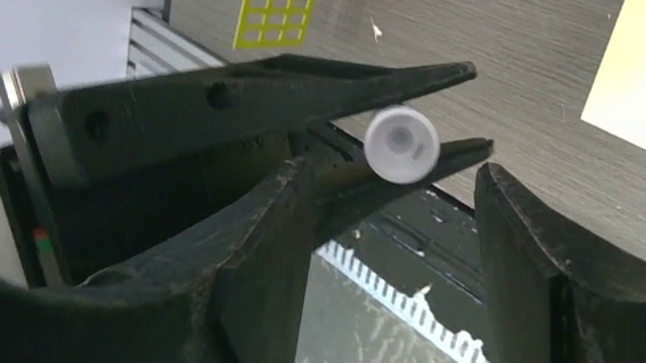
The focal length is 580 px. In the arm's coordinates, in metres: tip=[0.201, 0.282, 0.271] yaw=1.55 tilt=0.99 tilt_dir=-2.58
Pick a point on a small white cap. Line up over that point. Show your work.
Small white cap: pixel (402, 138)
Where the gripper would land: (419, 168)
Gap right in the image: about -0.005 m
Gap up in the image: about 0.008 m
Image right, in the arm's axes = (cos(yaw), sin(yaw)) = (cos(1.55), sin(1.55)) = (0.021, 1.000)
Image up, in the arm's axes = (-sin(yaw), cos(yaw)) = (-1.000, 0.021)
Move = gap right * image right + gap up * image up = -0.005 * (0.021, 1.000) + 0.008 * (-1.000, 0.021) = (-0.008, -0.005) m
Target = tip + move = (0.201, 0.282) + (-0.008, -0.005) = (0.193, 0.277) m
Length of the move = sqrt((-0.008)^2 + (-0.005)^2) = 0.009 m
Already lined up (within 0.02 m)? 0.009 < 0.02, so yes
